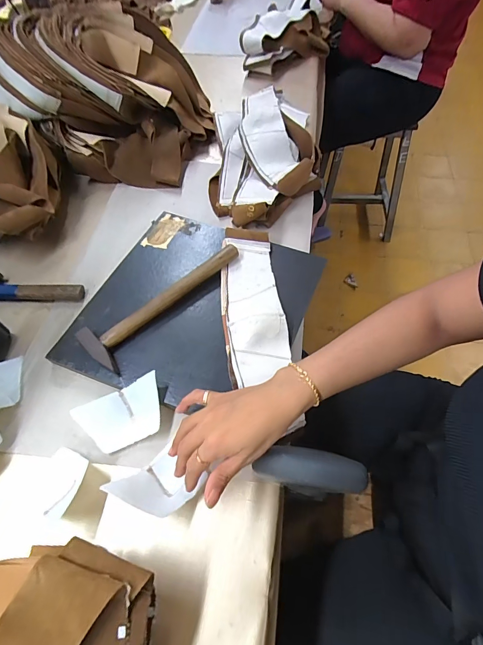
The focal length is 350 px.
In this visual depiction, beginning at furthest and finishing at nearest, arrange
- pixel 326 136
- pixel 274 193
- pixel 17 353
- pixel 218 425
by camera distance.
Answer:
pixel 326 136 > pixel 274 193 > pixel 17 353 > pixel 218 425

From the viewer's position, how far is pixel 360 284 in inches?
55.71

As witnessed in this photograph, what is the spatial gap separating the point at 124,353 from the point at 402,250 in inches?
54.86

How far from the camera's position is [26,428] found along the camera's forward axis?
465 millimetres

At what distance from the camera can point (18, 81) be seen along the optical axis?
61.7cm

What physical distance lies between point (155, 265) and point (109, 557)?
388mm

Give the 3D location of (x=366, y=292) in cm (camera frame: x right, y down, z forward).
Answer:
(52.3, -12.6, 140.4)

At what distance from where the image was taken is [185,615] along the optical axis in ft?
1.169

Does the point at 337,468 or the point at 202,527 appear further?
the point at 202,527

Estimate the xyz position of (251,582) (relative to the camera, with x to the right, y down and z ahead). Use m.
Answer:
(0.011, 0.266, 0.359)

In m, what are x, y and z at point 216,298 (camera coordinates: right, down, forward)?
(-0.034, -0.035, 0.514)

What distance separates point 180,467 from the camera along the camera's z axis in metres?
0.384

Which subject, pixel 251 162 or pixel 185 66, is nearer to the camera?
pixel 251 162

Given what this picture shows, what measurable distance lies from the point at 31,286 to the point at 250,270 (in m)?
0.336

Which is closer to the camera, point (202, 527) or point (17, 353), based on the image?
point (202, 527)

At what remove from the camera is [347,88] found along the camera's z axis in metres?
1.025

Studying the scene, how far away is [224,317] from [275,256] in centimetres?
14.2

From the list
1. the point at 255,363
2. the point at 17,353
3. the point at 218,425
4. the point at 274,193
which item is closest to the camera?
the point at 218,425

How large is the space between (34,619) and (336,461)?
0.280 m

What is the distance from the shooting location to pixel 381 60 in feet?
3.189

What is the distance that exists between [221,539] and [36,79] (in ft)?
2.438

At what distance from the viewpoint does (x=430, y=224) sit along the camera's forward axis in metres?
1.566

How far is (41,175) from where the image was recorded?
607 millimetres
